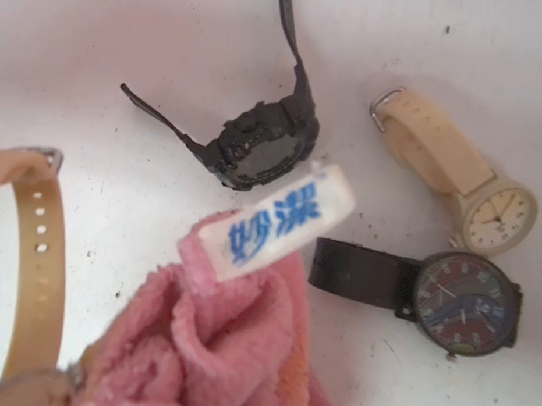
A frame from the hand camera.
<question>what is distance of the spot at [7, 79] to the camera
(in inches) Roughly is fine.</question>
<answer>about 10in</answer>
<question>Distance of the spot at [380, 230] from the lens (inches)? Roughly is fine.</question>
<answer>about 8in</answer>
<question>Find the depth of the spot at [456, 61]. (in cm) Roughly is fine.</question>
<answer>about 22cm</answer>
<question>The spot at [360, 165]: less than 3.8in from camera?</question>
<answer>no</answer>
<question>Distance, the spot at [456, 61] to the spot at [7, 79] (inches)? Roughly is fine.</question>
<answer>about 11in</answer>
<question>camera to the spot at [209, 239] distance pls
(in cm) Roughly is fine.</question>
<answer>about 8cm</answer>
